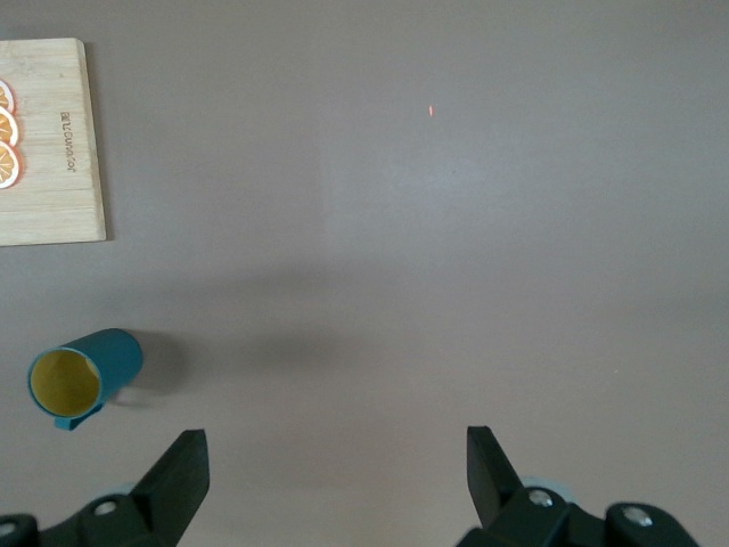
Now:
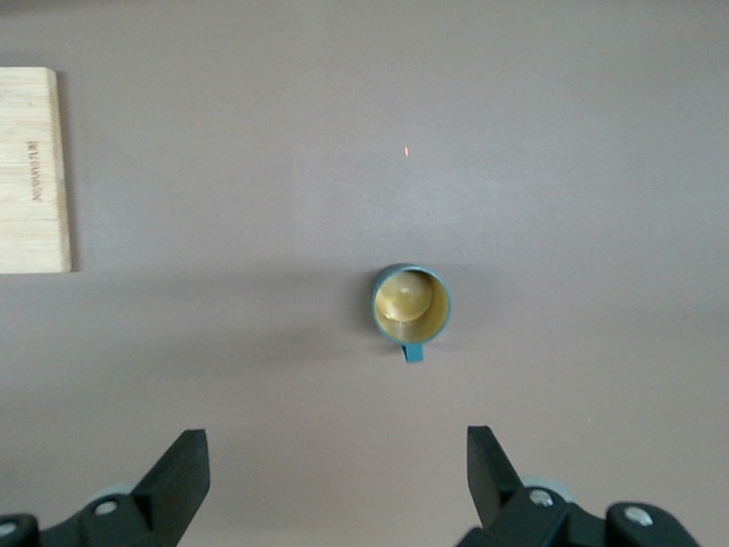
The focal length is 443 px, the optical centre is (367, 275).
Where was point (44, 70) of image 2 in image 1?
[74, 41]
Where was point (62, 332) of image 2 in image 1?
[99, 299]
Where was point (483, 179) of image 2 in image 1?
[507, 136]
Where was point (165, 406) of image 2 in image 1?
[201, 369]
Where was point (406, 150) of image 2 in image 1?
[430, 109]
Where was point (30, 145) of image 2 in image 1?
[63, 116]
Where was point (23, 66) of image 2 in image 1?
[52, 38]
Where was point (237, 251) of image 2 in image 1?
[267, 215]
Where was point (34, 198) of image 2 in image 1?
[69, 168]
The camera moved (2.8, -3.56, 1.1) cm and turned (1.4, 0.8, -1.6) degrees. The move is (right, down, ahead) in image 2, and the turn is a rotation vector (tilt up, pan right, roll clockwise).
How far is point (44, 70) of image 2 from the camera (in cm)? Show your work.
Same point in image 1: (74, 41)
Lens distortion: small
Corrected for the turn = (74, 41) rotated by (-1.4, -0.8, 1.6) degrees = (75, 44)
Shift in x = 75 - 44 = 31 px
Pixels from centre = 75 - 367 = -292 px
Depth = (focal length * move right - pixels from centre * move ahead) / shift = (443 * 2.8 - (-292) * 1.1) / 31 = (1240.4 - (-321.2)) / 31 = 1561.6 / 31 = 50.4 cm
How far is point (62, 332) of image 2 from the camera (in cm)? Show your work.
Same point in image 1: (99, 299)
Lens distortion: small
Corrected for the turn = (99, 299) rotated by (-1.4, -0.8, 1.6) degrees = (89, 302)
Shift in y = 302 - 332 = -30 px
Pixels from centre = 302 - 275 = 27 px
Depth = (focal length * move down - pixels from centre * move ahead) / shift = (443 * (-3.56) - 27 * 1.1) / (-30) = (-1577.08 - 29.7) / (-30) = -1606.78 / (-30) = 53.6 cm
